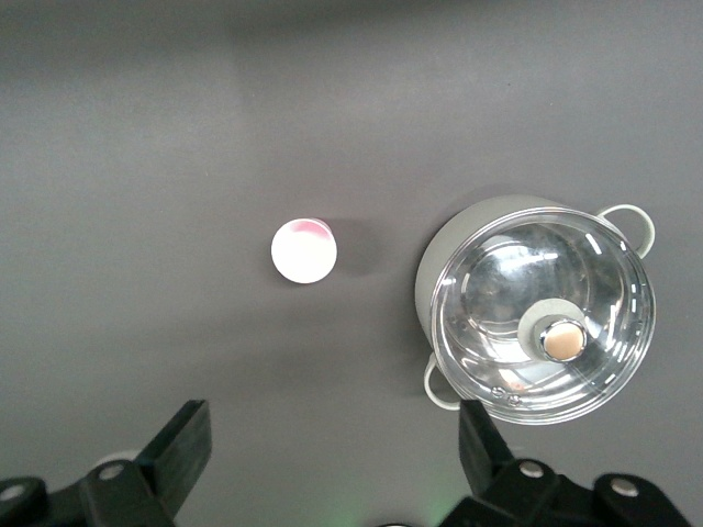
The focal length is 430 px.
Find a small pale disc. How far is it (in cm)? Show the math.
Location: (303, 250)
Endpoints: (270, 251), (337, 251)
Span in pixels = 337 - 270 = 67 px
True span: about 8.2 cm
Distance from the camera = focal length * true span / span in pixels = 430 * 8.2 / 67 = 52.6 cm
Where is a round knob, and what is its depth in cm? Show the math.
Location: (561, 342)
Endpoints: (559, 360), (569, 321)
Span in pixels = sqrt((569 - 559)^2 + (360 - 321)^2) = 40 px
True span: about 3.9 cm
Distance from the camera = focal length * true span / span in pixels = 430 * 3.9 / 40 = 41.9 cm
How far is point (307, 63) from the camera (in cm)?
52.7
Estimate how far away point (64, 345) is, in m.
0.613
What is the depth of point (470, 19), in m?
0.514
